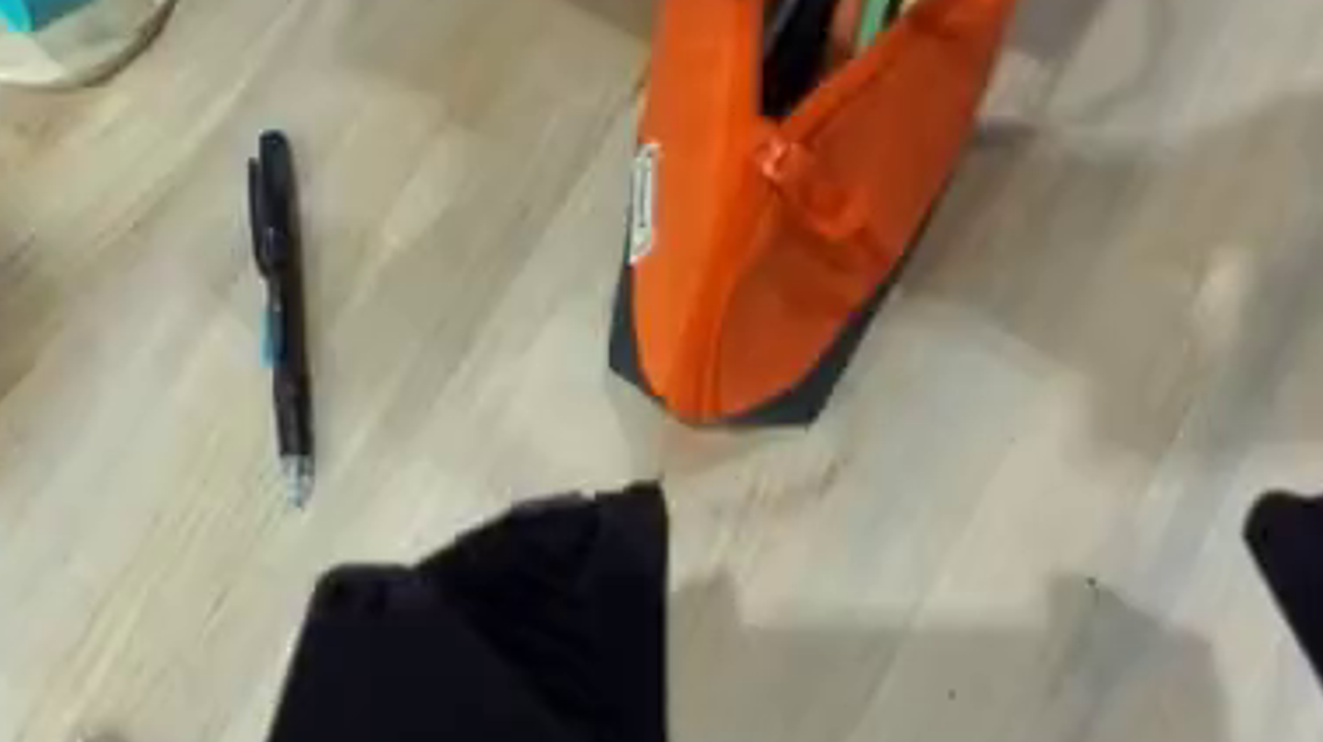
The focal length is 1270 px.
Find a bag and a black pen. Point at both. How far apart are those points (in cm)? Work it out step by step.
Bag: pixel (785, 201), depth ≈ 37.5 cm
Black pen: pixel (278, 257), depth ≈ 46.8 cm
Difference across the image ≈ 17.8 cm
Depth difference = 46.8 − 37.5 = 9.3 cm
Distance = √(difference across the image² + depth difference²) = √(17.8² + 9.3²) = 20.1 cm
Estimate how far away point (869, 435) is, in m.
0.437
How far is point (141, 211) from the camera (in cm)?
48.8
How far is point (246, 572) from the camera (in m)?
0.448
